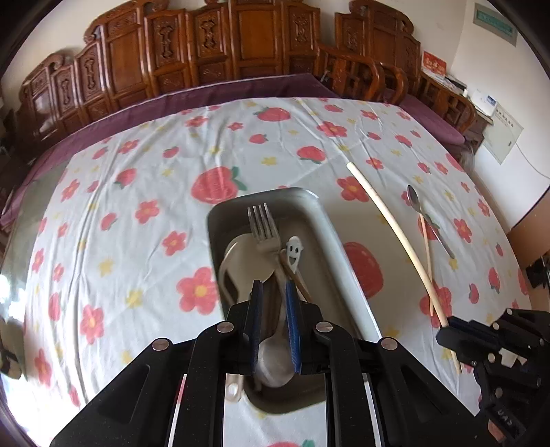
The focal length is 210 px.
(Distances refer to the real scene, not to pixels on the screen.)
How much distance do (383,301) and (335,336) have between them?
0.610ft

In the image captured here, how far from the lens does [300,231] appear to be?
0.263m

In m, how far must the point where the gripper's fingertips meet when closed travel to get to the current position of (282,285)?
0.083

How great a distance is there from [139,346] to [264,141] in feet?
1.240

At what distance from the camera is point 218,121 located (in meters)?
0.408

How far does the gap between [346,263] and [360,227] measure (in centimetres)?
10.7

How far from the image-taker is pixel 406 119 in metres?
0.499

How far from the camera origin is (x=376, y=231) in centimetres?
27.2

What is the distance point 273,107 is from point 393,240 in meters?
0.407

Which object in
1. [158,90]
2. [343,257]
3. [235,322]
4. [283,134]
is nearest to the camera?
[235,322]

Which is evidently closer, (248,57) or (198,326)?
(198,326)

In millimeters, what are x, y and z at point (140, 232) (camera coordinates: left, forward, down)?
(190, 257, -2)

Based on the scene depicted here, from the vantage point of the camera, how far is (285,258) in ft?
0.757

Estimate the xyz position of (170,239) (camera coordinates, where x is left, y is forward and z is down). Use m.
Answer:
(0.137, 0.254, 0.007)

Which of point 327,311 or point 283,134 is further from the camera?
point 283,134

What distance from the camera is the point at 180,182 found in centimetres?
30.7

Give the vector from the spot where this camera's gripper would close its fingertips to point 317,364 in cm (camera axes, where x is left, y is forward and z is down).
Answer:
(-1.6, -6.4, 1.3)

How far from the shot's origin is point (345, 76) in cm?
69.1

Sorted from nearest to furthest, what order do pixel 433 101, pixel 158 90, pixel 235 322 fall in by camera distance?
pixel 235 322 < pixel 158 90 < pixel 433 101

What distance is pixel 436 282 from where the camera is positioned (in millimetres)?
230

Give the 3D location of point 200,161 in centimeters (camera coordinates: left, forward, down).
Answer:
(12.7, 33.4, -12.5)

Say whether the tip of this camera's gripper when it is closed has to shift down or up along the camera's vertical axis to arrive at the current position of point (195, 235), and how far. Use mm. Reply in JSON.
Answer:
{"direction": "up", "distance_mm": 33}

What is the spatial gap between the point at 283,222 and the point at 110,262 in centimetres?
24.9

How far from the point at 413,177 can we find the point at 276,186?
0.911ft

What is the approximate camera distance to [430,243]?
0.265 m

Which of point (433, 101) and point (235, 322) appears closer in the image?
point (235, 322)

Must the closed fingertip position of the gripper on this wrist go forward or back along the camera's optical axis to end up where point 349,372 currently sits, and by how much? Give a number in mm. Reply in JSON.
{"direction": "back", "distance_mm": 77}
